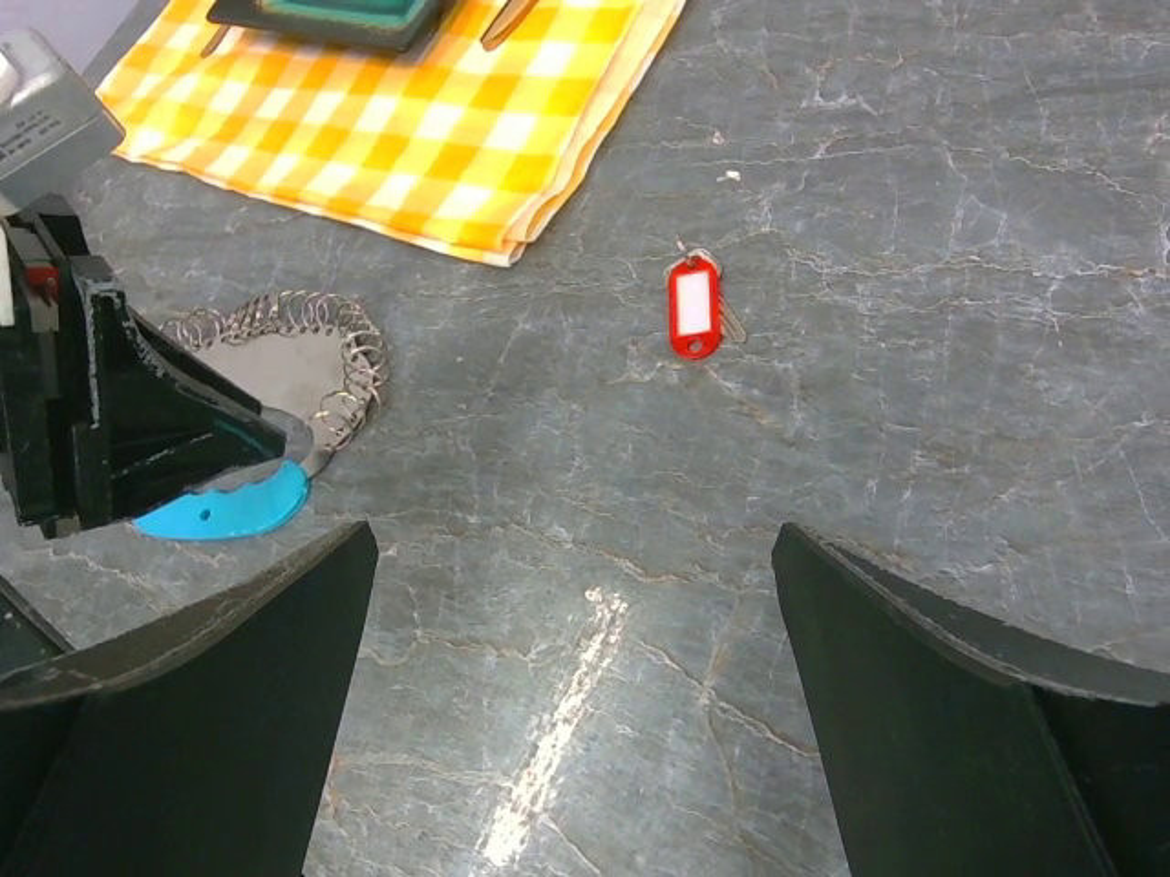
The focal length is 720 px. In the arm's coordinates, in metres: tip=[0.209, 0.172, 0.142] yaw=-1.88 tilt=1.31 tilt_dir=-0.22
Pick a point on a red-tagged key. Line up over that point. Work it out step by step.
Red-tagged key: pixel (691, 278)
Where the gripper would land: (697, 636)
Gap right in the image ≈ 0.011 m
Gap up in the image ≈ 0.152 m
Image right, in the arm's axes = (cos(yaw), sin(yaw)) = (cos(-1.88), sin(-1.88)) = (-0.304, -0.953)
Image up, in the arm's axes = (-sin(yaw), cos(yaw)) = (0.953, -0.304)
Move = gap right * image right + gap up * image up = 0.011 * (-0.304, -0.953) + 0.152 * (0.953, -0.304) = (0.142, -0.057) m
Target = tip + move = (0.209, 0.172) + (0.142, -0.057) = (0.351, 0.115) m
Distance to move = sqrt(0.142^2 + (-0.057)^2) = 0.153 m
Lined up before moving (within 0.02 m)? 0.153 >= 0.02, so no
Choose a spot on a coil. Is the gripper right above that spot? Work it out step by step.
Coil: pixel (295, 311)
Where the gripper would land: (697, 636)
Gap right in the image ≈ -0.211 m
Gap up in the image ≈ 0.190 m
Image right, in the arm's axes = (cos(yaw), sin(yaw)) = (cos(-1.88), sin(-1.88)) = (-0.304, -0.953)
Image up, in the arm's axes = (-sin(yaw), cos(yaw)) = (0.953, -0.304)
Move = gap right * image right + gap up * image up = -0.211 * (-0.304, -0.953) + 0.190 * (0.953, -0.304) = (0.245, 0.143) m
Target = tip + move = (0.209, 0.172) + (0.245, 0.143) = (0.454, 0.315) m
Distance to move = sqrt(0.245^2 + 0.143^2) = 0.284 m
Lined up (within 0.02 m)? 0.284 >= 0.02, so no
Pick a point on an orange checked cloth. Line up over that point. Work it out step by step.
Orange checked cloth: pixel (452, 150)
Where the gripper would land: (697, 636)
Gap right in the image ≈ -0.113 m
Gap up in the image ≈ 0.269 m
Image right, in the arm's axes = (cos(yaw), sin(yaw)) = (cos(-1.88), sin(-1.88)) = (-0.304, -0.953)
Image up, in the arm's axes = (-sin(yaw), cos(yaw)) = (0.953, -0.304)
Move = gap right * image right + gap up * image up = -0.113 * (-0.304, -0.953) + 0.269 * (0.953, -0.304) = (0.291, 0.026) m
Target = tip + move = (0.209, 0.172) + (0.291, 0.026) = (0.500, 0.198) m
Distance to move = sqrt(0.291^2 + 0.026^2) = 0.292 m
Lined up before moving (within 0.02 m)? 0.292 >= 0.02, so no
